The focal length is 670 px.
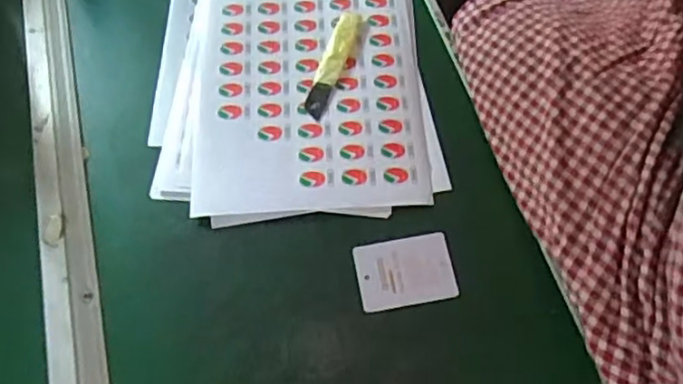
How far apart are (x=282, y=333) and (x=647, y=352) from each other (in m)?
0.24

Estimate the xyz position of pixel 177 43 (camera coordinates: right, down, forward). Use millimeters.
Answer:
(-148, -136, 592)

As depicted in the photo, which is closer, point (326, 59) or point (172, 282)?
point (172, 282)

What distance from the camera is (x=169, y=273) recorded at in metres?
0.51

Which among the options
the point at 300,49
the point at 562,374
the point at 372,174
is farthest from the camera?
the point at 300,49

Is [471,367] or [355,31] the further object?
[355,31]

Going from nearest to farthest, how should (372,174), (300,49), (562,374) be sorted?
(562,374) → (372,174) → (300,49)

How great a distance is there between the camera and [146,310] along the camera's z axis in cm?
49.2

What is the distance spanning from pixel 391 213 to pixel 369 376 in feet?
0.40

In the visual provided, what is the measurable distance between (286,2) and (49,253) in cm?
29.9

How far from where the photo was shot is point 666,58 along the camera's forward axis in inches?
19.13

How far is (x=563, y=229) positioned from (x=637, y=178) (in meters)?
0.06

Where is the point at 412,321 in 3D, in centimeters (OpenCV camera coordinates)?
(5.1, 9.1, 48.5)

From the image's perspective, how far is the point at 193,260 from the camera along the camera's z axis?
51.1cm

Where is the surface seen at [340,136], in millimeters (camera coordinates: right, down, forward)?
(-1, -47, 542)

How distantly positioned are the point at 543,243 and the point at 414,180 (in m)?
0.11

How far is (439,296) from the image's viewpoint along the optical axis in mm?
493

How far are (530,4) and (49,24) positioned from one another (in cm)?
43.8

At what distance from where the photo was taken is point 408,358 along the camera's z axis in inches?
18.59

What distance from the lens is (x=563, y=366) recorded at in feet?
1.53

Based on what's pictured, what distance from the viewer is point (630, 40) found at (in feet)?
1.70

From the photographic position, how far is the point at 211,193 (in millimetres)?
521

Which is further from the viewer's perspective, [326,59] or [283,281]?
[326,59]
